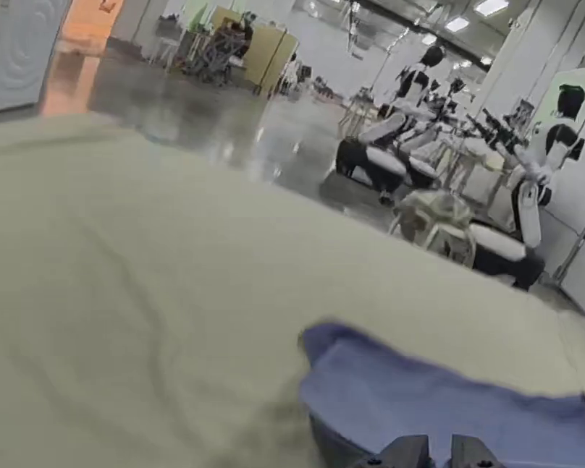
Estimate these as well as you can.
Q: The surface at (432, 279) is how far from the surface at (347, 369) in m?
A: approx. 0.494m
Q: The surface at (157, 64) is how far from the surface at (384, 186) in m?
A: approx. 4.862m
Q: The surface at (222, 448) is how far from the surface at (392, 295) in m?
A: approx. 0.479m
